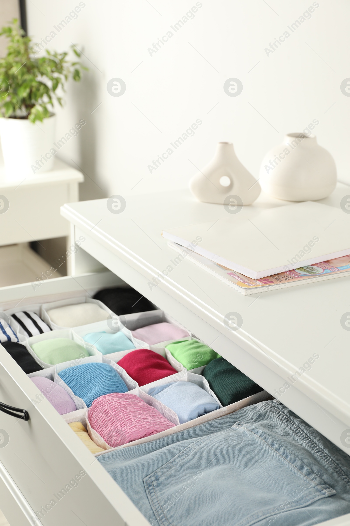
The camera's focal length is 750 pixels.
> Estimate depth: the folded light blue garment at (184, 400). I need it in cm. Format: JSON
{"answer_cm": 97.5}
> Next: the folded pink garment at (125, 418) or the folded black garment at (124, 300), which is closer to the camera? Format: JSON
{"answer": "folded pink garment"}
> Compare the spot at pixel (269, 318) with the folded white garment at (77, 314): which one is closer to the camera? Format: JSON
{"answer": "spot at pixel (269, 318)"}
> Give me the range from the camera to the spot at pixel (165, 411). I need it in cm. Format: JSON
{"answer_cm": 96.9}
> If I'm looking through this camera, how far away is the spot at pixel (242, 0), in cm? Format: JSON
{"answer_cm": 124.6}
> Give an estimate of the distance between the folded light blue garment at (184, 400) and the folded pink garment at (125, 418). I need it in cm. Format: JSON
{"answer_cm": 9.2}
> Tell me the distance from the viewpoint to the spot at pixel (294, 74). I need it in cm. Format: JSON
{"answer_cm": 118.5}
